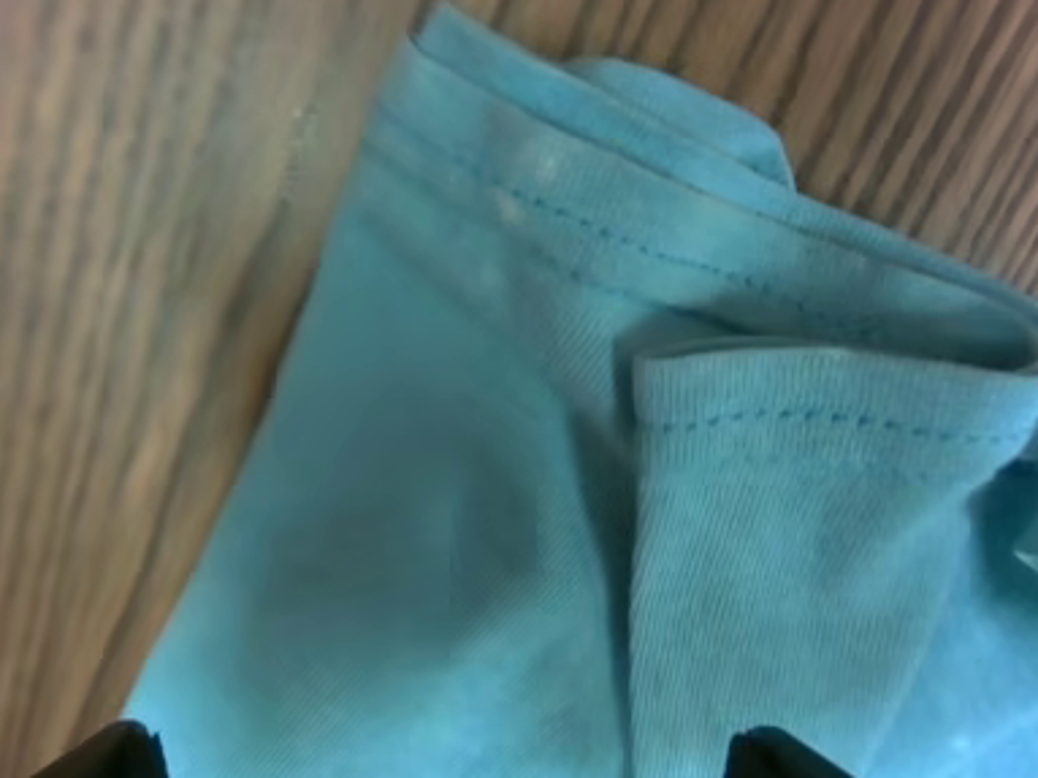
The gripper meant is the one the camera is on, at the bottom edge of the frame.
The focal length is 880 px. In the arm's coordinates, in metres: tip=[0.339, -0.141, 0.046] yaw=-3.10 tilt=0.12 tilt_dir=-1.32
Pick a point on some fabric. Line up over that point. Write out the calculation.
Fabric: at (706, 478)
Spot straight below the gripper: (450, 583)
Offset right in the image ≈ 0.034 m
Offset up in the image ≈ 0.023 m
Image right, in the arm's axes = (cos(yaw), sin(yaw)) = (cos(-3.10), sin(-3.10)) = (-0.999, -0.042)
Image up, in the arm's axes = (-sin(yaw), cos(yaw)) = (0.042, -0.999)
Move = offset right × image right + offset up × image up = 0.034 × (-0.999, -0.042) + 0.023 × (0.042, -0.999) = (-0.033, -0.024) m
Target = tip + move = (0.339, -0.141) + (-0.033, -0.024) = (0.306, -0.165) m
Distance to move = √((-0.033)² + (-0.024)²) = 0.041 m
Lined up already (within 0.02 m)? 0.041 ≥ 0.02, so no
